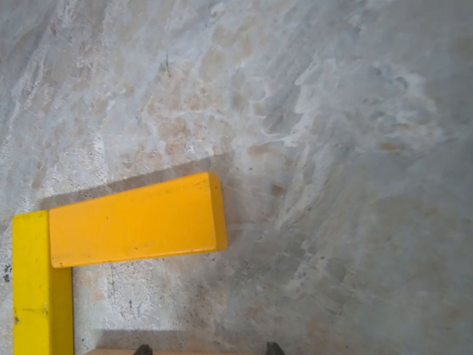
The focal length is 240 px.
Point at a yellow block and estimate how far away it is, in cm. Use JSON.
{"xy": [165, 219], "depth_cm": 10.2}
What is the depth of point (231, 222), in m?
0.11
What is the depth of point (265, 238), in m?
0.10
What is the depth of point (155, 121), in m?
0.13
